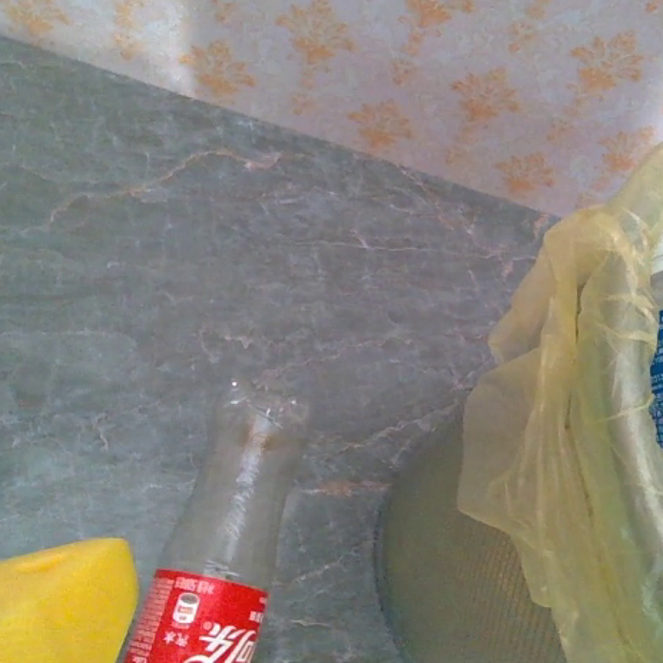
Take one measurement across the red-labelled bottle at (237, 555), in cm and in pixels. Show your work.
True size: about 5.9 cm
Opposite edges: (174, 531), (273, 569)
Size in pixels = sqrt((273 - 174)^2 + (569 - 531)^2) = 106 px
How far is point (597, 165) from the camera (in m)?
0.517
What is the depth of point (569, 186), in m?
0.543
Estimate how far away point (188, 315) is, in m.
0.400
